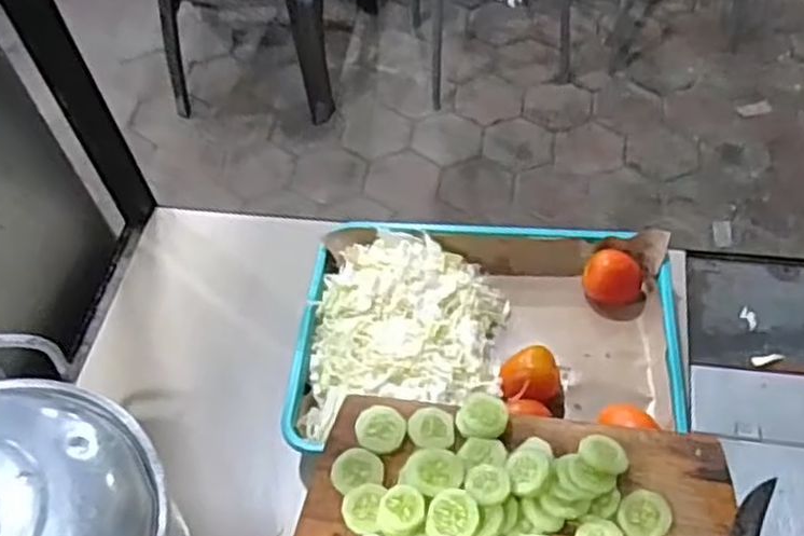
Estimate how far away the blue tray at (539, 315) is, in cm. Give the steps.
Opposite edges: (292, 354), (686, 333)
Actual size ≈ 38.5 cm
Apparent size = √((686 - 292)² + (354 - 333)²) = 395 px
Focal length ≈ 780 px
Depth = focal length × actual size / apparent size = 780 × 38.5 / 395 = 76.0 cm
